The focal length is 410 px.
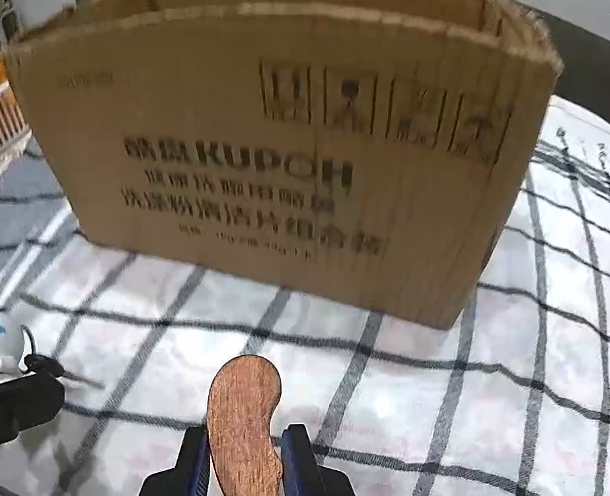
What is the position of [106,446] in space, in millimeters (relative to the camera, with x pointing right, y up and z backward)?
(-92, -90, -157)

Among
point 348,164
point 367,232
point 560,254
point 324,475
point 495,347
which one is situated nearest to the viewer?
point 324,475

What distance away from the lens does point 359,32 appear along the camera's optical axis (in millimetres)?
109

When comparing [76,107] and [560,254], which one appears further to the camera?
[560,254]

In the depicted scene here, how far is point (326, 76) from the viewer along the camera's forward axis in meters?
0.123

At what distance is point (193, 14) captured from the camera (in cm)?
11.6

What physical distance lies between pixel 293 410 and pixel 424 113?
13.5 cm

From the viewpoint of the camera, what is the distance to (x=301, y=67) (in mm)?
123

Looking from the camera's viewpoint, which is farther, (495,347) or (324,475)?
(495,347)

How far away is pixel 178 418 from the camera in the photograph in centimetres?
16.9

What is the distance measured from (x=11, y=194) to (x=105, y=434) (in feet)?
0.862

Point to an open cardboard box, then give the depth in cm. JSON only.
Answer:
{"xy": [290, 163], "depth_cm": 15.5}

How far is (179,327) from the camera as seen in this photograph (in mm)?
204

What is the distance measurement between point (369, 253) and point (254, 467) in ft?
0.355

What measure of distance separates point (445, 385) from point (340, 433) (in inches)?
2.28

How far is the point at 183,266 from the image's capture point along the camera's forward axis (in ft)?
0.763

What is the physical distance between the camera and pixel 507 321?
0.209 m

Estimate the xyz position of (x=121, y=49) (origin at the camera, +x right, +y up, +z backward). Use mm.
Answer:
(-64, 79, -131)
